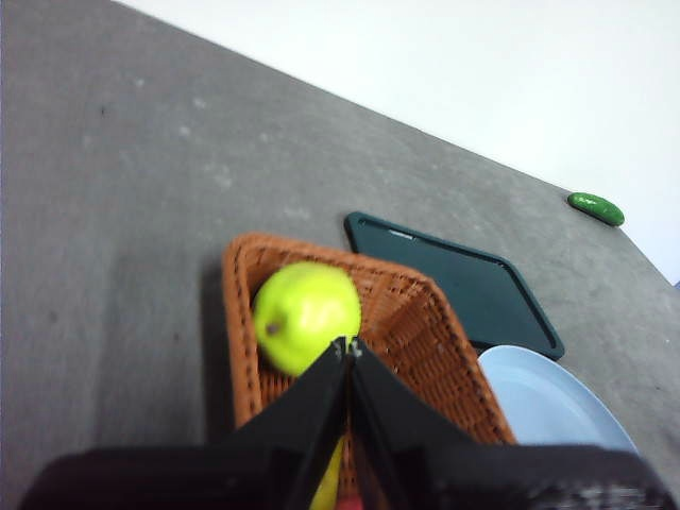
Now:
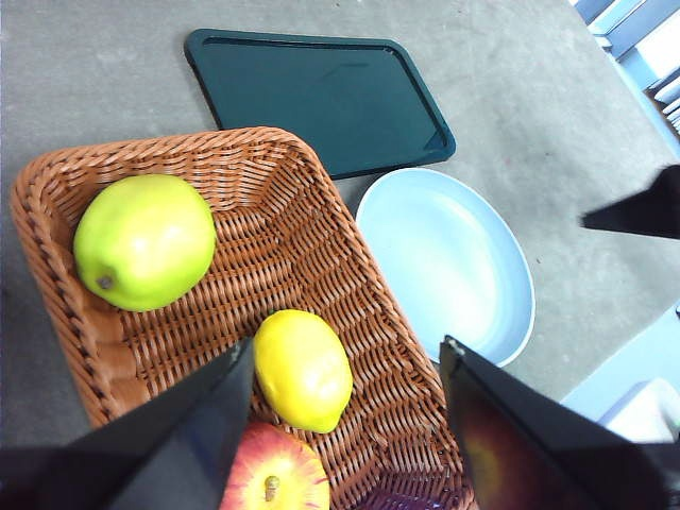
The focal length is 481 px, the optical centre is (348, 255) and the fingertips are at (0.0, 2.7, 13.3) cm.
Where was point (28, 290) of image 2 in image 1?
[191, 344]
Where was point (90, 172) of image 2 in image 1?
[276, 257]
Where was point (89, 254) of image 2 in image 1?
[271, 300]
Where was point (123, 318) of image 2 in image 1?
[269, 381]
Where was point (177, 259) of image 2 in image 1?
[332, 324]
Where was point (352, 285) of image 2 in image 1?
[471, 419]
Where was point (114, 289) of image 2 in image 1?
[277, 336]
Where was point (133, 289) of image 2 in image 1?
[293, 338]
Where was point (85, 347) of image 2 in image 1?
[251, 364]
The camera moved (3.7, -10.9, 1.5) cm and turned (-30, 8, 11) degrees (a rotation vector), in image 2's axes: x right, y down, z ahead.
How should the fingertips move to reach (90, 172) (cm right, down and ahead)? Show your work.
Same point in image 1: (276, 257)
Lens distortion: small
With the camera's turn undone = (276, 257) rotated by (30, -8, -11) degrees = (163, 2)
Shift in y = 2 − 172 = -170 px
Pixels from centre = 2 − 255 = -253 px
Depth = (focal length × move down − pixels from centre × move ahead) ÷ shift = (481 × (-10.9) − (-253) × 1.5) ÷ (-170) = (-5242.9 − (-379.5)) ÷ (-170) = -4863.4 ÷ (-170) = 28.6 cm
Right of the camera = (x − centre x) × depth ÷ focal length = (90 − 348) × 28.6 ÷ 481 = -15.3 cm
Down from the camera = (y − centre y) × depth ÷ focal length = (172 − 255) × 28.6 ÷ 481 = -4.9 cm
From the fingertips = (right, down, depth) − fingertips = (-15.3, -4.9, 28.6) − (0.0, 2.7, 13.3) = (-15.3, -7.6, 15.3) cm
Is that point where the fingertips would close? no
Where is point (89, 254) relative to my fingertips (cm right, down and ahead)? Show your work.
Same point in image 1: (271, 300)
Lens distortion: small
With the camera's turn undone = (271, 300) rotated by (30, -8, -11) degrees = (174, 56)
Shift in y = 56 − 254 = -198 px
Pixels from centre = 56 − 255 = -199 px
Depth = (focal length × move down − pixels from centre × move ahead) ÷ shift = (481 × (-10.9) − (-199) × 1.5) ÷ (-198) = (-5242.9 − (-298.5)) ÷ (-198) = -4944.4 ÷ (-198) = 25.0 cm
Right of the camera = (x − centre x) × depth ÷ focal length = (89 − 348) × 25.0 ÷ 481 = -13.5 cm
Down from the camera = (y − centre y) × depth ÷ focal length = (254 − 255) × 25.0 ÷ 481 = -0.1 cm
From the fingertips = (right, down, depth) − fingertips = (-13.5, -0.1, 25.0) − (0.0, 2.7, 13.3) = (-13.5, -2.8, 11.7) cm
Is that point where the fingertips would close? no
